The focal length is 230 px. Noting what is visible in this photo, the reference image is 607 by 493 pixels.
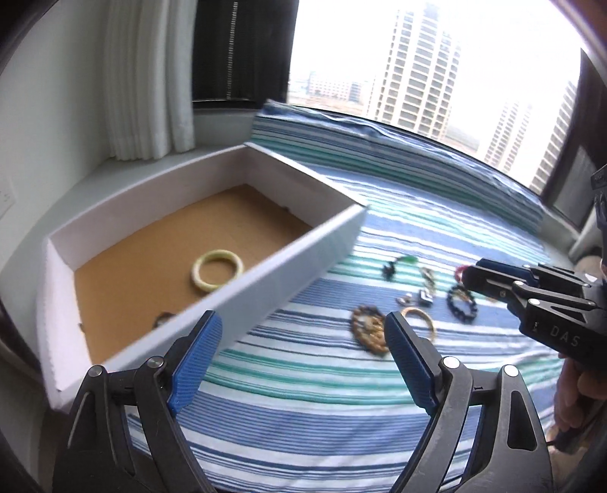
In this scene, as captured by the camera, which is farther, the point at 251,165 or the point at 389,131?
the point at 389,131

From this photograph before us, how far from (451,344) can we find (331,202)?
31.1cm

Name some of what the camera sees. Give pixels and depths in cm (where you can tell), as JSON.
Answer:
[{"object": "pale yellow-green bangle", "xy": [217, 270]}, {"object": "brown cardboard floor", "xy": [259, 227], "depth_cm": 42.7}, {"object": "thin gold ring bracelet", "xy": [419, 317]}, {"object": "black bead bracelet", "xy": [461, 303]}]

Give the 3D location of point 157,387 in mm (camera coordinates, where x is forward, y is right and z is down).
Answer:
(57, -48, 45)

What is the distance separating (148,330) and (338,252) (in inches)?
11.98

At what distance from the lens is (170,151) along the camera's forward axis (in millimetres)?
662

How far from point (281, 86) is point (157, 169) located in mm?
490

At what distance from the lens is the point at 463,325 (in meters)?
0.322

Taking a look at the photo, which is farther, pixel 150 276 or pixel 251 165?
pixel 251 165

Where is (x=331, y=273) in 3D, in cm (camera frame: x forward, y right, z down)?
(37.5, 4.8, 3.6)

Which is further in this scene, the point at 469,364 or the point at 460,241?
the point at 460,241

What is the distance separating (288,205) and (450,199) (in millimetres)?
559

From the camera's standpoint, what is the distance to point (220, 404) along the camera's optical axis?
215mm

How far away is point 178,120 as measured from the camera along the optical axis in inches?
23.15

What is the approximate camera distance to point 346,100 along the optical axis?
0.702 meters

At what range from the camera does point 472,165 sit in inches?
23.86

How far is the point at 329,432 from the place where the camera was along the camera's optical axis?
206 mm

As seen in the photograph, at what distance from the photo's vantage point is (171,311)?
28.6 centimetres
